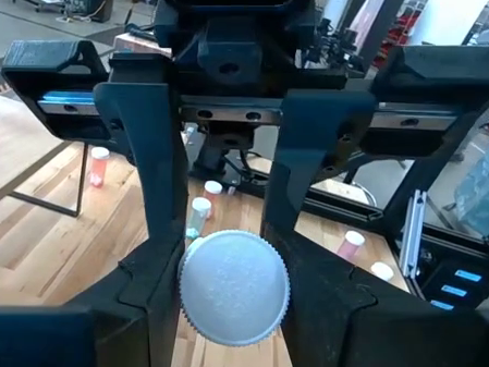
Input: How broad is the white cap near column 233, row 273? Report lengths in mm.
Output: 26mm
